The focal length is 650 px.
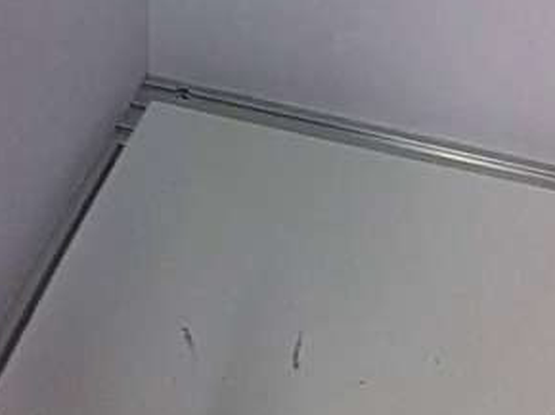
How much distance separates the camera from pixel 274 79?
540 mm

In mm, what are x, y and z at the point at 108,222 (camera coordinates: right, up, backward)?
(-112, -11, -425)

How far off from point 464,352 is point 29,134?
0.958 feet

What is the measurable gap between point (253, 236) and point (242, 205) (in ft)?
0.10

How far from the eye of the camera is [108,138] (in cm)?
48.9

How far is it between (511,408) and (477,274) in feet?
0.33

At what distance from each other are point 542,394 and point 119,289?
26.5 cm

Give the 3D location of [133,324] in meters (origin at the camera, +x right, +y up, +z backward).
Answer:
(-0.085, -0.070, -0.376)

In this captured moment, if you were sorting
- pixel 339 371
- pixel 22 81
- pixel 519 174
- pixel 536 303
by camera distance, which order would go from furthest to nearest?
pixel 519 174, pixel 536 303, pixel 339 371, pixel 22 81

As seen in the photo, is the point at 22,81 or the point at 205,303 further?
the point at 205,303

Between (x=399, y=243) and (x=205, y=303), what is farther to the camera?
(x=399, y=243)

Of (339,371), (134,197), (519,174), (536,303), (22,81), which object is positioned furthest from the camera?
(519,174)

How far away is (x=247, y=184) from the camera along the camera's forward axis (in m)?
0.46

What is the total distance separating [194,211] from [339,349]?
137 mm

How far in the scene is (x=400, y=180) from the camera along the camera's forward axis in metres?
0.48

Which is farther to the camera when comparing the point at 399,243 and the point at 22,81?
the point at 399,243

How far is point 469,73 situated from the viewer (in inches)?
19.38

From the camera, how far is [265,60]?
0.53 meters

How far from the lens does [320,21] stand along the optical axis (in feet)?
1.62

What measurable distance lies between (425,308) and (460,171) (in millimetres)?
140

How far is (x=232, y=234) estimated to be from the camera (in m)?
0.43

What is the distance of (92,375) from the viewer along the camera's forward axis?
349mm

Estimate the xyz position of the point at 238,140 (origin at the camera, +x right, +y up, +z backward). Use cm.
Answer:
(-3.0, 5.1, -49.2)
